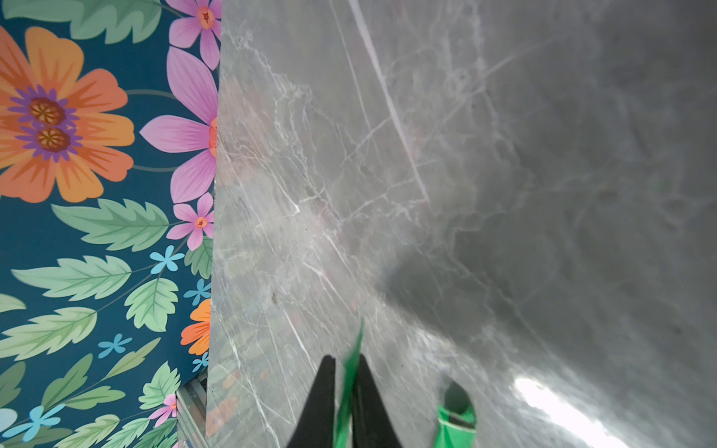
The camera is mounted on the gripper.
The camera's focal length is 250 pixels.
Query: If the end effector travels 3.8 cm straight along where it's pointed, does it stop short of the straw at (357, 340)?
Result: No.
